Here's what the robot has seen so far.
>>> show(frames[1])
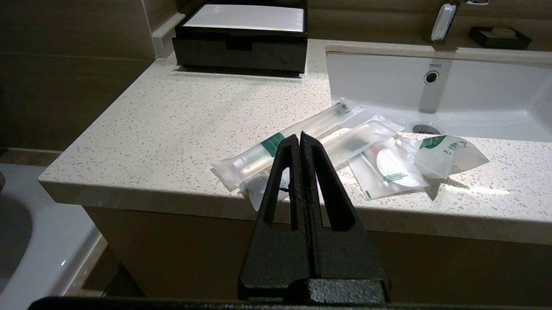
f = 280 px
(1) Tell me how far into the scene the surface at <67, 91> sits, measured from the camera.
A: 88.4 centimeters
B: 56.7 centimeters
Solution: B
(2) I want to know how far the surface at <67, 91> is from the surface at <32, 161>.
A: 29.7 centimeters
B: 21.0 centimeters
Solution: B
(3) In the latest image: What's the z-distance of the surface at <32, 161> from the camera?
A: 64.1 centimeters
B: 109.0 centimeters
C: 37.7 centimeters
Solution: A
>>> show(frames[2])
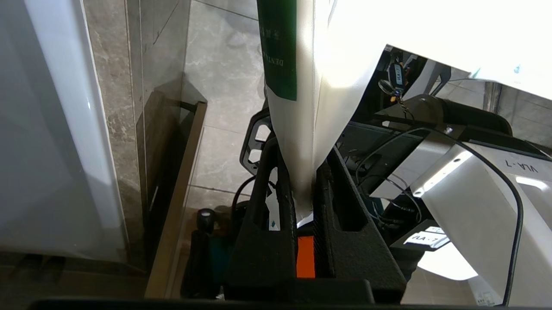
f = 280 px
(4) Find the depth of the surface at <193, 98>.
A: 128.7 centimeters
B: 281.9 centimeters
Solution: A
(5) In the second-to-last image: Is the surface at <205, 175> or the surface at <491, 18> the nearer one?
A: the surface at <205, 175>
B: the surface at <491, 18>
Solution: A
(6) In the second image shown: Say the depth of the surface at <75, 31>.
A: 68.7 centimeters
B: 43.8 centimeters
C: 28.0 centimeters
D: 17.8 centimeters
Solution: B
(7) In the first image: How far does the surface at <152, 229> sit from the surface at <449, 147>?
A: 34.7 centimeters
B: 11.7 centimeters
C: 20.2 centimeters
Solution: A
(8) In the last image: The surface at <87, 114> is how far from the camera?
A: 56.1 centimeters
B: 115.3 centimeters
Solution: A
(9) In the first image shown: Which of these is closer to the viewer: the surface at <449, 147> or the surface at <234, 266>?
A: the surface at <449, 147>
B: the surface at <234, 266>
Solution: A
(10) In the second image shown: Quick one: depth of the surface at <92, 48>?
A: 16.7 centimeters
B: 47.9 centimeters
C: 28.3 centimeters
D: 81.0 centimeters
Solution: B
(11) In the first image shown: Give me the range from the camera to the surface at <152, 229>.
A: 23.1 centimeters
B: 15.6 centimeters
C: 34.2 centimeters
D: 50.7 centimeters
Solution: C
